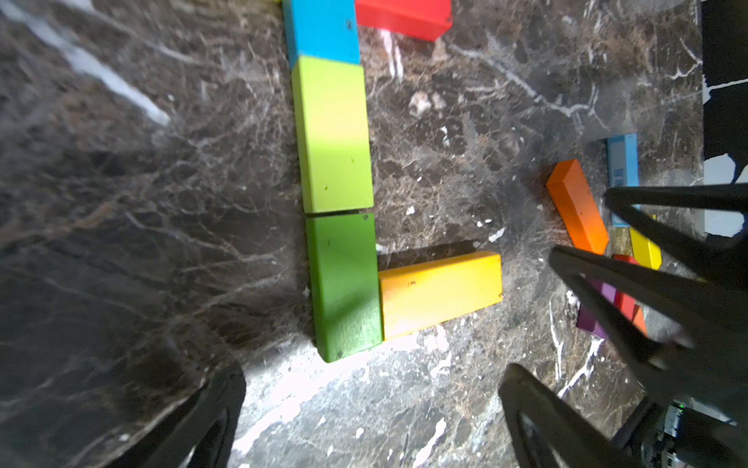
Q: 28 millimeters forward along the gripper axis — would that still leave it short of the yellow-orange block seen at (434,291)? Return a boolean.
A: true
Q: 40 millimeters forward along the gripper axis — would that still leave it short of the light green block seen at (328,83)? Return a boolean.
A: true
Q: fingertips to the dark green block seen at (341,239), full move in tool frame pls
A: 12 millimeters left, 30 millimeters up, 40 millimeters forward.
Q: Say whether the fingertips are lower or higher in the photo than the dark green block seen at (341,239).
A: Lower.
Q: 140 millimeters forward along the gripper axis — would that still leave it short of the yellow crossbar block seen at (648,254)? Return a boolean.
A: true
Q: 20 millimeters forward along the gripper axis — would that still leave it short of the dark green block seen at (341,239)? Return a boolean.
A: true
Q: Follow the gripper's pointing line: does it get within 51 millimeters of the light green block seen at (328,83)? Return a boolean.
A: false
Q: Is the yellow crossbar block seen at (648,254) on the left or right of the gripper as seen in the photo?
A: Right.
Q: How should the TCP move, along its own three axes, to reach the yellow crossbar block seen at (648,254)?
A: 317 millimeters right, 72 millimeters down, 188 millimeters forward.
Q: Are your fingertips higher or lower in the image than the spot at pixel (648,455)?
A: Higher.
